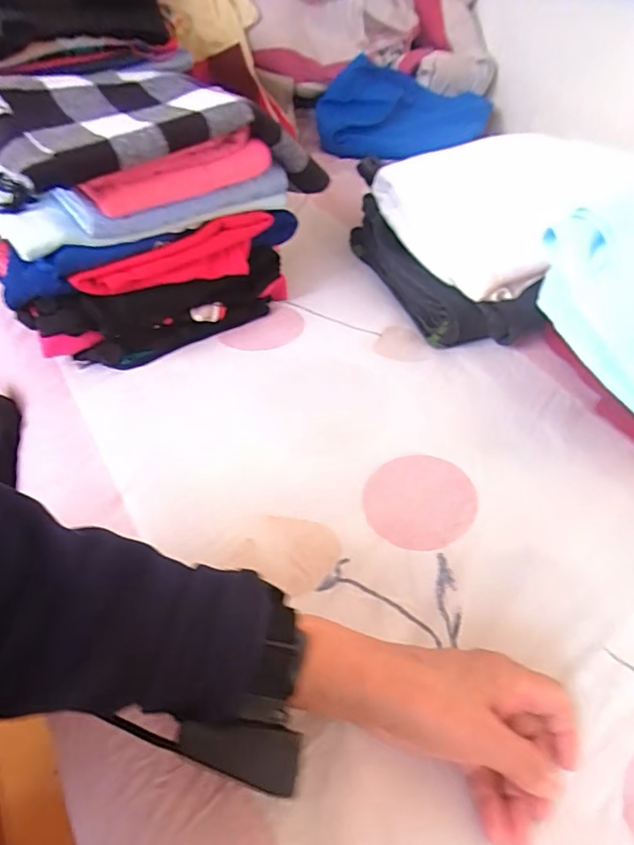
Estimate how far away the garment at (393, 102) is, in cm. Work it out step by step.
Edge pixels: (329, 84), (482, 136)
True span ≈ 32.0 cm
Span in the image = √((482 − 329)² + (136 − 84)²) = 162 px
Focal length ≈ 510 px
Distance from the camera = focal length × true span ÷ span in the image = 510 × 32.0 ÷ 162 = 100.7 cm
